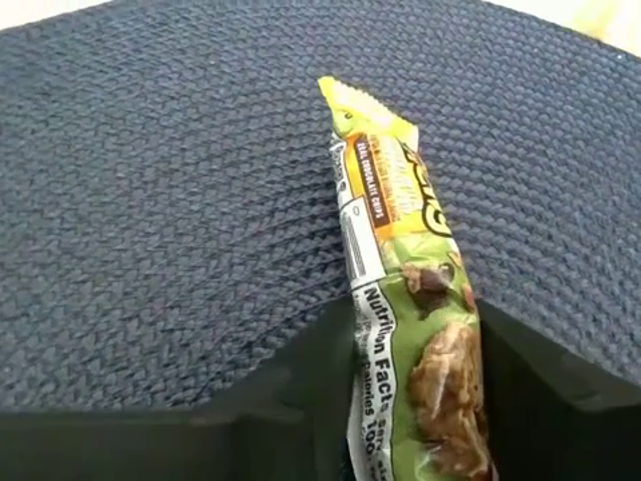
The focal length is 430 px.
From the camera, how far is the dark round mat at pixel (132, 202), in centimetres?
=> 12.2 centimetres
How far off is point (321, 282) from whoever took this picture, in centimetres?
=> 11.4 centimetres
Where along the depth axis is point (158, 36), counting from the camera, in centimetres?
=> 15.0 centimetres
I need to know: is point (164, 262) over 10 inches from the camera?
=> No
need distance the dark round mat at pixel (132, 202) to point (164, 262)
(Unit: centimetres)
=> 2.1 centimetres
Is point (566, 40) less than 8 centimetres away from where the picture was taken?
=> No
